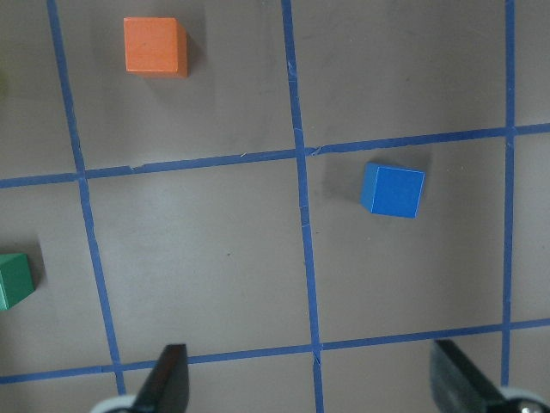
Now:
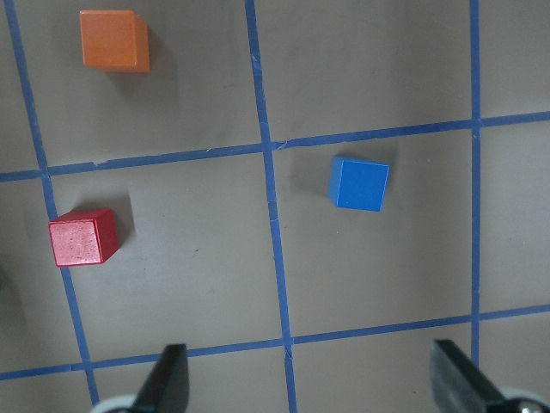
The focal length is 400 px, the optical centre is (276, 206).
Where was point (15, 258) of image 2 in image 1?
[50, 259]
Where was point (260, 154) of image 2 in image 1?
[294, 160]
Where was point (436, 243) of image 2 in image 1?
[468, 251]
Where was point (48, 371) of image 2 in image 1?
[78, 372]
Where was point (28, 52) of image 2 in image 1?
[70, 57]
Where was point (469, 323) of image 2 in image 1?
[500, 333]
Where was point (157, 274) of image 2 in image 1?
[189, 278]
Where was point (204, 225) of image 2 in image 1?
[237, 230]
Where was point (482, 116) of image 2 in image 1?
[516, 124]
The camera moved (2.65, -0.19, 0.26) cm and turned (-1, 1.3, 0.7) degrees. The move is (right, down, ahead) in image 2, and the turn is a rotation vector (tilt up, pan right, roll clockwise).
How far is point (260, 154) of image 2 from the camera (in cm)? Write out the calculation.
In image 1: (294, 160)
Lens distortion: small
Without the rotation = (294, 160) rotated by (1, -1.3, -0.7) degrees = (284, 153)
Shift in x = 284 - 260 = 24 px
Pixels from centre = 284 - 276 = 8 px
Depth = (focal length · move right - pixels from centre · move ahead) / shift = (400 · 2.65 - 8 · 0.26) / 24 = (1060 - 2.08) / 24 = 1057.92 / 24 = 44.1 cm
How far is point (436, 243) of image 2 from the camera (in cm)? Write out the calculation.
In image 1: (468, 251)
Lens distortion: small
Without the rotation = (468, 251) rotated by (1, -1.3, -0.7) degrees = (457, 241)
Shift in x = 457 - 436 = 21 px
Pixels from centre = 457 - 276 = 181 px
Depth = (focal length · move right - pixels from centre · move ahead) / shift = (400 · 2.65 - 181 · 0.26) / 21 = (1060 - 47.06) / 21 = 1012.94 / 21 = 48.2 cm
